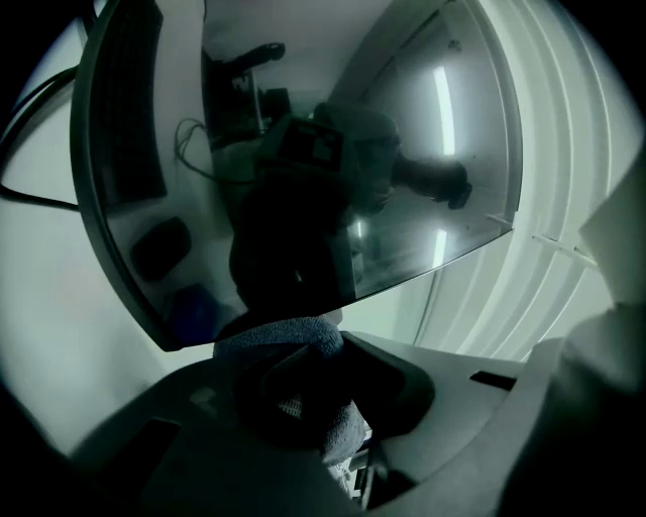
How far off is the point at (465, 283) from the point at (449, 299)? [inches]
Answer:
In the real scene, the point at (449, 299) and the point at (465, 283) are separated by 7.1 inches, point to point.
Is it the point at (433, 342) or the point at (360, 314) that's farther from the camera?
Answer:
Ranking the point at (433, 342) and the point at (360, 314) by depth, the farther comes out as the point at (433, 342).
Please tell me the depth of the point at (347, 317) as seen from the camera. [inches]
Answer:
The depth of the point at (347, 317) is 28.5 inches.
Looking at this photo, what's the depth of the point at (402, 296)? [inches]
Answer:
From the lens, the point at (402, 296) is about 31.7 inches away.
Please estimate how far the point at (360, 314) lies from the point at (433, 342). [inches]
Answer:
The vector from the point at (360, 314) to the point at (433, 342) has a length of 33.7 inches.
Which is at a greater distance from the camera, the point at (448, 296) or the point at (465, 283)?
Answer:
Of the point at (448, 296) and the point at (465, 283), the camera is farther from the point at (448, 296).
Depth reading at the point at (449, 299)? [inches]
Answer:
The estimated depth of the point at (449, 299) from the camera is 31.6 inches.
Distance of the point at (347, 317) relative to the point at (402, 296)? [inches]
Answer:
The estimated distance from the point at (347, 317) to the point at (402, 296) is 13.7 inches.
